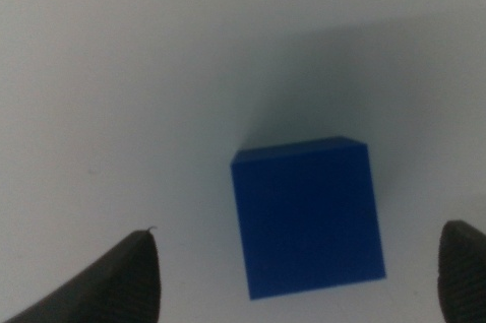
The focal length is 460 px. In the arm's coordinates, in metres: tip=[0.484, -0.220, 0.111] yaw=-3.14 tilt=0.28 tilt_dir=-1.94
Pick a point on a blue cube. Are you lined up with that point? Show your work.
Blue cube: at (307, 215)
Where the gripper would land: (284, 222)
Gap right in the image ≈ 0.008 m
Gap up in the image ≈ 0.002 m
Image right, in the arm's axes = (cos(yaw), sin(yaw)) = (cos(-3.14), sin(-3.14)) = (-1.000, -0.002)
Image up, in the arm's axes = (-sin(yaw), cos(yaw)) = (0.002, -1.000)
Move = gap right * image right + gap up * image up = 0.008 * (-1.000, -0.002) + 0.002 * (0.002, -1.000) = (-0.008, -0.002) m
New position = tip + move = (0.484, -0.220) + (-0.008, -0.002) = (0.476, -0.222) m
Distance to move = sqrt((-0.008)^2 + (-0.002)^2) = 0.008 m
Lined up (within 0.02 m)? 0.008 < 0.02, so yes
